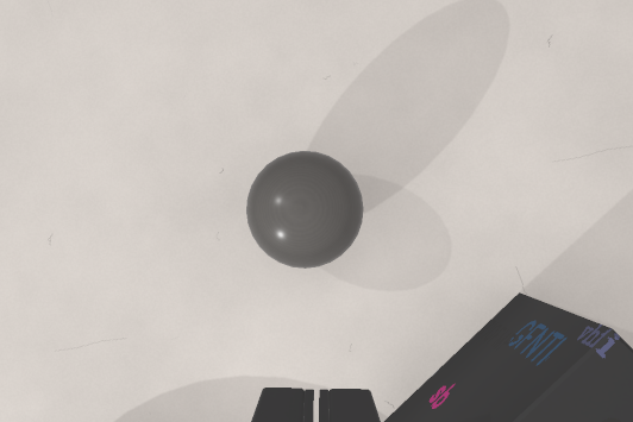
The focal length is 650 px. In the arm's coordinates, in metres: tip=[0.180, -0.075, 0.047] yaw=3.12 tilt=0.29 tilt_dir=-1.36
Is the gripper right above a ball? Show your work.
Ball: at (305, 209)
Spot straight below the gripper: (335, 342)
Error right in the picture ≈ -0.009 m
Error up in the picture ≈ 0.046 m
Picture right, in the arm's axes = (cos(yaw), sin(yaw)) = (cos(3.12), sin(3.12)) = (-1.000, 0.022)
Picture up, in the arm's axes = (-sin(yaw), cos(yaw)) = (-0.022, -1.000)
Move = error right × picture right + error up × picture up = -0.009 × (-1.000, 0.022) + 0.046 × (-0.022, -1.000) = (0.008, -0.046) m
New position = tip + move = (0.180, -0.075) + (0.008, -0.046) = (0.188, -0.121) m
Length of the move = √(0.008² + (-0.046)²) = 0.047 m
Lined up (within 0.02 m)? 0.047 ≥ 0.02, so no
